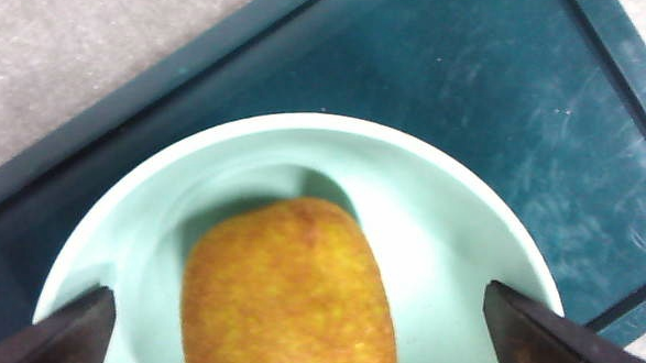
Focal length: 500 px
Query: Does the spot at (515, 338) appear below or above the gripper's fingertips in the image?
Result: below
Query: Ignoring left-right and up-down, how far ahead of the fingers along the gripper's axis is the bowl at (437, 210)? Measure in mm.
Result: 30 millimetres
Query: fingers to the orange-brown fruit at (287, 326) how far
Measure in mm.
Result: 8 millimetres
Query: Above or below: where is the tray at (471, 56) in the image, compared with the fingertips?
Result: above
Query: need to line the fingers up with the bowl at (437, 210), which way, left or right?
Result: right
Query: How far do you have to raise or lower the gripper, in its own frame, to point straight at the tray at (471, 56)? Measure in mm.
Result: 50 millimetres up
